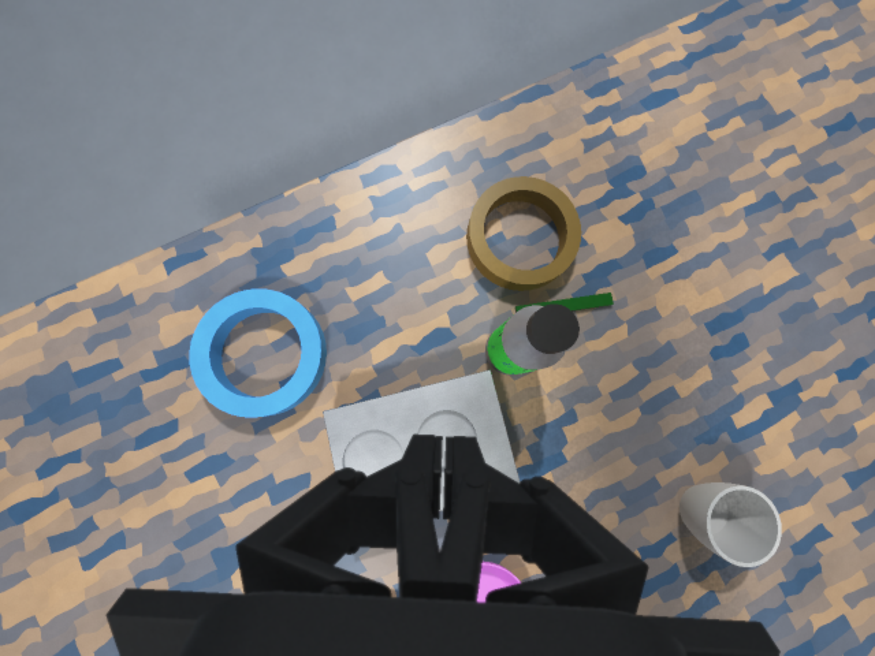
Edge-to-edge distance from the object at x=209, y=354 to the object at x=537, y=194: 15.3 cm
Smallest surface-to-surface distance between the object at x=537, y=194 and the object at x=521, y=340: 3.4 cm
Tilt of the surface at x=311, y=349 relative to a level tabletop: 0°
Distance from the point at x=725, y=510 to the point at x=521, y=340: 26.5 cm
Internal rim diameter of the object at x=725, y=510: 5.4 cm
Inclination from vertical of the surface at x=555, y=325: 90°
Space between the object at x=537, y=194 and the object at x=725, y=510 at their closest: 21.4 cm
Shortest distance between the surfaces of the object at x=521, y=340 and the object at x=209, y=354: 14.3 cm
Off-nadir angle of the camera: 9°
